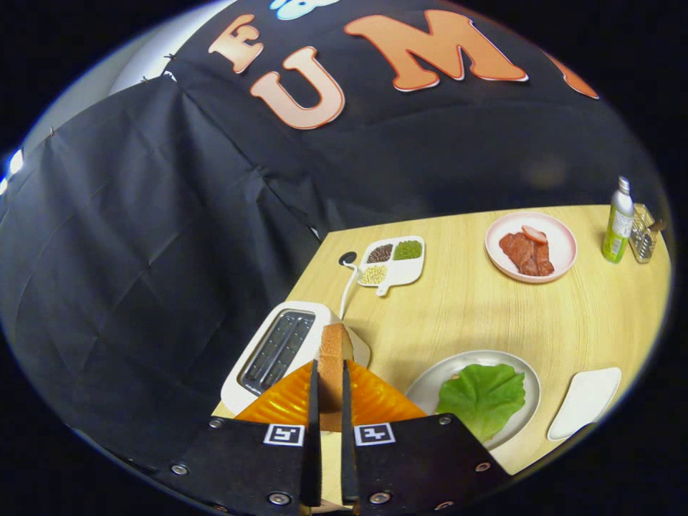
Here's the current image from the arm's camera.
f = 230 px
Range to the bench at x=497, y=319? Use cm. 32.6
Range to the leafy greens at x=484, y=396? Use cm. 21.6
Range to point x=364, y=190? Use cm. 84.1
Range to the round plate at x=430, y=382? Use cm. 28.7
Range to point x=412, y=325? Use cm. 41.0
Range to the white divided dish at x=394, y=261? Use cm. 54.9
I want to know how far the toaster at x=279, y=350 is from the camera. Use cm. 27.7
Along the viewing direction, how far away is point x=385, y=377? Use cm. 34.4
